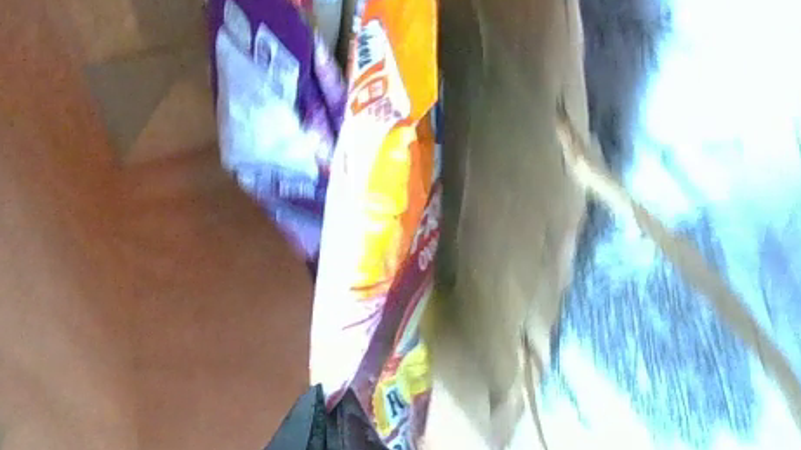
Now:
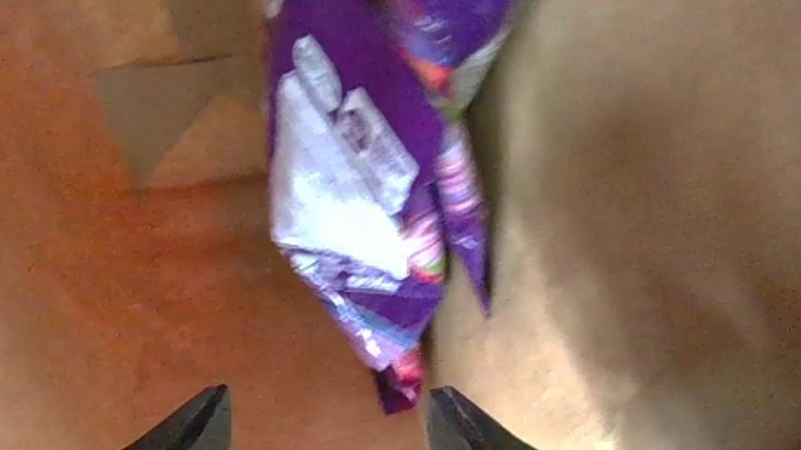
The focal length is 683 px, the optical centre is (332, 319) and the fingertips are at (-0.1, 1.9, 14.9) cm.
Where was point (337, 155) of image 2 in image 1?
[255, 77]
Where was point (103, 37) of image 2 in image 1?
[88, 37]
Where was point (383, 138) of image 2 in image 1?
[278, 52]
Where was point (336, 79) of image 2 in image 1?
[247, 22]
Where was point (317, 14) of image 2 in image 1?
out of view
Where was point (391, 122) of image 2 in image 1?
[281, 39]
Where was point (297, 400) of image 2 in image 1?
[259, 299]
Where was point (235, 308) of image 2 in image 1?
[205, 241]
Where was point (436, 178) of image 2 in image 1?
[313, 69]
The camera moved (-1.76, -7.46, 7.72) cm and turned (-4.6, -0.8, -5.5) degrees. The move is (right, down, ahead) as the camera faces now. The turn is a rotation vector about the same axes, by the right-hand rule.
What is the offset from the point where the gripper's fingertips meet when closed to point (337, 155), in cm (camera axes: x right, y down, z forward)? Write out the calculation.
Match in image 1: (255, 77)
Lens distortion: small
Corrected for the turn = (255, 77) rotated by (4.6, 0.8, 5.5) degrees = (289, 8)
Disparity in y = 8 − 155 = -147 px
Pixels from centre = 8 − 319 = -311 px
Depth = (focal length × move down − pixels from centre × move ahead) ÷ disparity = (683 × (-7.46) − (-311) × 7.72) ÷ (-147) = (-5095.18 − (-2400.92)) ÷ (-147) = -2694.26 ÷ (-147) = 18.3 cm
Right of the camera = (x − centre x) × depth ÷ focal length = (337 − 332) × 18.3 ÷ 683 = 0.1 cm
Down from the camera = (y − centre y) × depth ÷ focal length = (155 − 319) × 18.3 ÷ 683 = -4.4 cm
From the fingertips = (right, down, depth) − fingertips = (0.1, -4.4, 18.3) − (-0.1, 1.9, 14.9) = (0.2, -6.3, 3.4) cm
Is that point where the fingertips would close? no
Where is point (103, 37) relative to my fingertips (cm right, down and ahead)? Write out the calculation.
Match in image 1: (88, 37)
Lens distortion: small
Corrected for the turn = (88, 37) rotated by (4.6, 0.8, 5.5) degrees = (121, -51)
Disparity in y = -51 − 37 = -88 px
Pixels from centre = -51 − 319 = -370 px
Depth = (focal length × move down − pixels from centre × move ahead) ÷ disparity = (683 × (-7.46) − (-370) × 7.72) ÷ (-88) = (-5095.18 − (-2856.4)) ÷ (-88) = -2238.78 ÷ (-88) = 25.4 cm
Right of the camera ≈ -8.7 cm
Down from the camera ≈ -10.6 cm
From the fingertips = (right, down, depth) − fingertips = (-8.7, -10.6, 25.4) − (-0.1, 1.9, 14.9) = (-8.6, -12.5, 10.5) cm
Is that point where the fingertips would close? no
